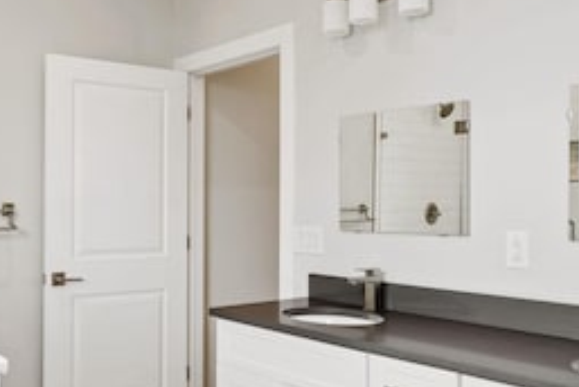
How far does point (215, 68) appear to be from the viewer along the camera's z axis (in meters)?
3.69

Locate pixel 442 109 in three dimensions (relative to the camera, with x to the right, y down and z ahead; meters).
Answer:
(0.53, -0.30, 2.58)

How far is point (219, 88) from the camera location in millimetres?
4068

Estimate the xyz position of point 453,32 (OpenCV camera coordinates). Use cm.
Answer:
(56, -56, 255)

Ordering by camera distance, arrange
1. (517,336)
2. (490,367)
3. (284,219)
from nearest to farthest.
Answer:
1. (490,367)
2. (517,336)
3. (284,219)

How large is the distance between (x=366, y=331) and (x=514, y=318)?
1.55ft

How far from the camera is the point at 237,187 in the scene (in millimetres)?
4157

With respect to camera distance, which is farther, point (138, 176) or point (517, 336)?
point (138, 176)

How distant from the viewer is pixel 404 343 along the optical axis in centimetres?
211

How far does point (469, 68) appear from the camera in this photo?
2497mm

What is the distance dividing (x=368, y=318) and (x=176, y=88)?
69.6 inches

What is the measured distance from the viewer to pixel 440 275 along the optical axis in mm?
2584

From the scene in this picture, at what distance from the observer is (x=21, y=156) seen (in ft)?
10.8

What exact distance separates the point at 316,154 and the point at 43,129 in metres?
1.35

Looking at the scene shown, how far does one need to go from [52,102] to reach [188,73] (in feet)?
2.66

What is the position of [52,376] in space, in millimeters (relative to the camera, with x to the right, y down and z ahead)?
(-1143, 882, 3311)

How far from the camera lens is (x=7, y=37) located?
328 cm

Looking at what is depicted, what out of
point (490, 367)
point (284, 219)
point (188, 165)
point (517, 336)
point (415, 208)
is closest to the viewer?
point (490, 367)

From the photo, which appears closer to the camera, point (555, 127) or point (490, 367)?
point (490, 367)

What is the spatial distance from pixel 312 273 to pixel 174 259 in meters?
0.99

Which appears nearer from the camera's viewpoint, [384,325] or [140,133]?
[384,325]

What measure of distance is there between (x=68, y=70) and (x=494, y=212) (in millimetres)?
2084

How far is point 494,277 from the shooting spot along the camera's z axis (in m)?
2.42
